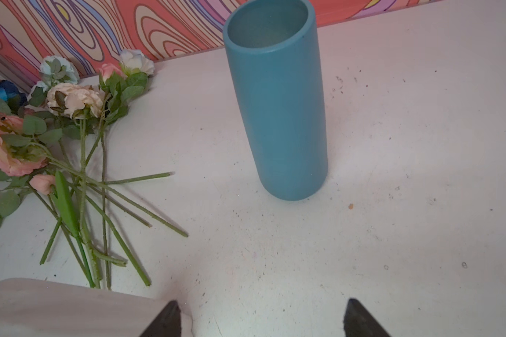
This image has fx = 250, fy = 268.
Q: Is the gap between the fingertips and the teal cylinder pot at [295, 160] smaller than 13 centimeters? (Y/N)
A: N
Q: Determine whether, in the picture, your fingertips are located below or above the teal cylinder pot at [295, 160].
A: below
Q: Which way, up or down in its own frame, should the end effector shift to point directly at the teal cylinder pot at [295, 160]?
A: down
